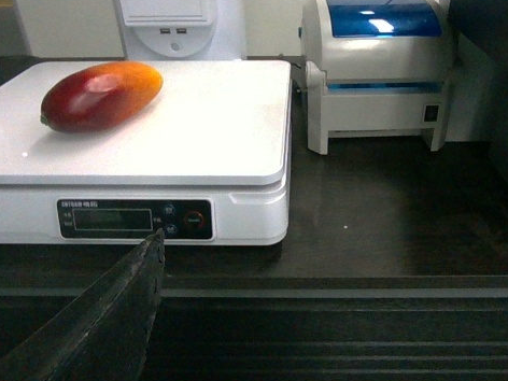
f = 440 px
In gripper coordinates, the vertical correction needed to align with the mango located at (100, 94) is 8.4 centimetres down.
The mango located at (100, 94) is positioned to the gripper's left.
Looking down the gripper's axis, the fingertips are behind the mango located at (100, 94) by 28.3 centimetres.
